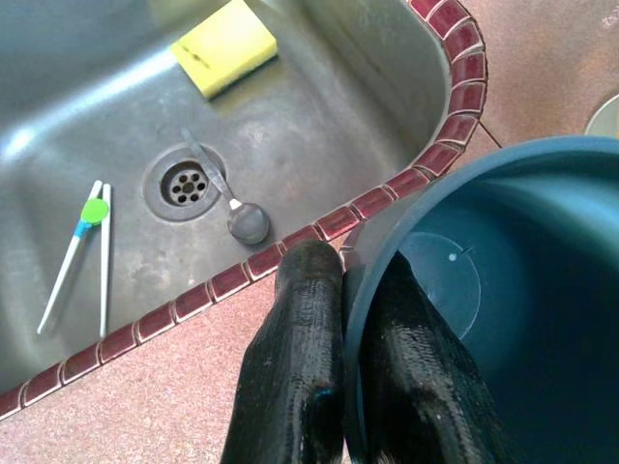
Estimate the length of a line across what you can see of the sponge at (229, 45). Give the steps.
True size ≈ 9.2 cm
Edge pixels: (189, 75), (260, 22)
Size in the image = sqrt((260 - 189)^2 + (75 - 22)^2) = 89 px
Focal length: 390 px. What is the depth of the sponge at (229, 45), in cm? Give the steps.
Distance = focal length * true size / size in the image = 390 * 9.2 / 89 = 40.3 cm
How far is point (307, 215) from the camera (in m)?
0.364
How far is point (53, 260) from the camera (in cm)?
37.4
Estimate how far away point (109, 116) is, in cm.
41.7
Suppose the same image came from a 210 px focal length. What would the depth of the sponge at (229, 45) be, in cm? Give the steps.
Distance = focal length * true size / size in the image = 210 * 9.2 / 89 = 21.7 cm
